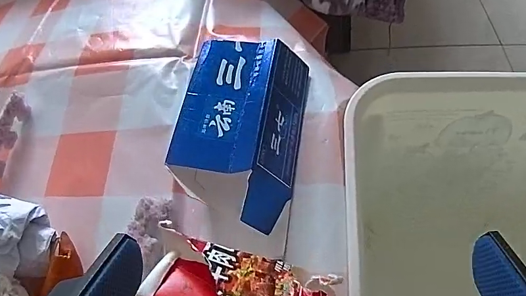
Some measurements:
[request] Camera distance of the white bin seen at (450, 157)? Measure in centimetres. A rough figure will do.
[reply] It's 37 centimetres away.
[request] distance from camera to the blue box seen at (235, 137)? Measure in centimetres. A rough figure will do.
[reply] Maybe 23 centimetres.
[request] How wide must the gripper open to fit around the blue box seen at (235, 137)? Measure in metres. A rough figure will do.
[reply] 0.08 metres wide.
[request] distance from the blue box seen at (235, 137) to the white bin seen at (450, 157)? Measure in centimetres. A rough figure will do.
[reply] They're about 22 centimetres apart.
